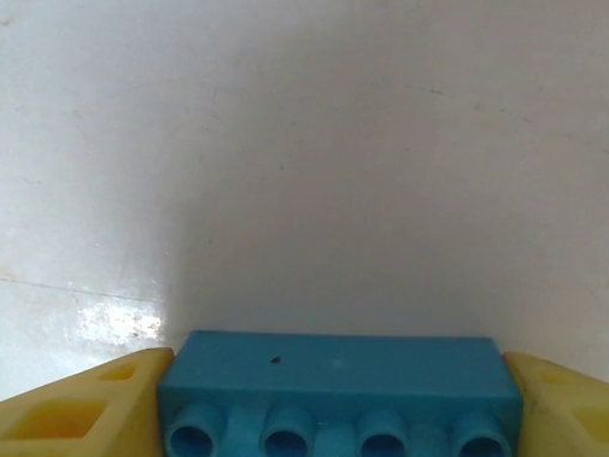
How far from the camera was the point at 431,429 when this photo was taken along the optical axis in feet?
0.265

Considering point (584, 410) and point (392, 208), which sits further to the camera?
point (392, 208)

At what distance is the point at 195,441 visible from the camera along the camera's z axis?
0.086 metres

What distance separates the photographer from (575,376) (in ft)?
0.261

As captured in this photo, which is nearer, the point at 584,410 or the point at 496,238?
the point at 584,410

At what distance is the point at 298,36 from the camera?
82 mm

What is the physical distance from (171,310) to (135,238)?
0.056ft

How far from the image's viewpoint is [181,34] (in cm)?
8.5

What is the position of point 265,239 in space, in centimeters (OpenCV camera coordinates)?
(-0.8, 0.2, 9.5)

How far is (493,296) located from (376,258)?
2.5 centimetres

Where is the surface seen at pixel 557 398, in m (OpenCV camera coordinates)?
(0.039, 0.027, 0.072)

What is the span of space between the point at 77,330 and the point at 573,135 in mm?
108

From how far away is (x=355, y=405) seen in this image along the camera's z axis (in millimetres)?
82

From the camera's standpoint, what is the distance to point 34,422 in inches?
2.94

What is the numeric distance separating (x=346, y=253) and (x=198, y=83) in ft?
0.140

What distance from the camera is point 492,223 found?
0.089 m

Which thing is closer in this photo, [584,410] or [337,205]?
[584,410]

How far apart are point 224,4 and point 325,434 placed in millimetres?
77

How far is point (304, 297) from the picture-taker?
9.7cm

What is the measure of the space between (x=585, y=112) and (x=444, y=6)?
0.032 metres

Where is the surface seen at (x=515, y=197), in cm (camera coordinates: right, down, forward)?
(4.0, -0.6, 8.7)
